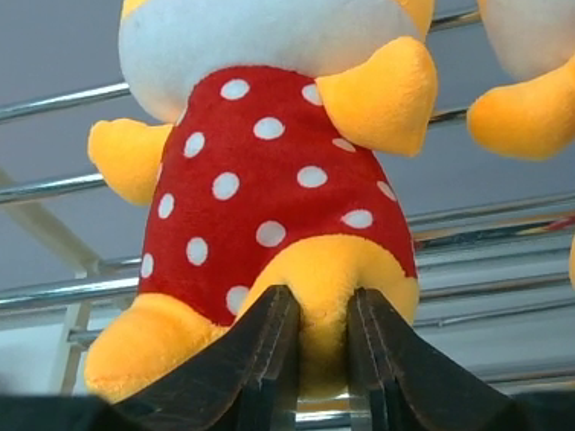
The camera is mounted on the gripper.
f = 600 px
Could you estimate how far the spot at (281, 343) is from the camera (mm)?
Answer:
105 millimetres
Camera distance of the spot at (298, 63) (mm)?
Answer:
181 millimetres
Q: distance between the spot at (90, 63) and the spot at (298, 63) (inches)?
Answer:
10.6 inches
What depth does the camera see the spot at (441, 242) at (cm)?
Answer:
20.7 centimetres
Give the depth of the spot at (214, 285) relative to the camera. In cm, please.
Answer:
16.2 centimetres
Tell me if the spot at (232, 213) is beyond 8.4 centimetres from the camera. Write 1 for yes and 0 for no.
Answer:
1
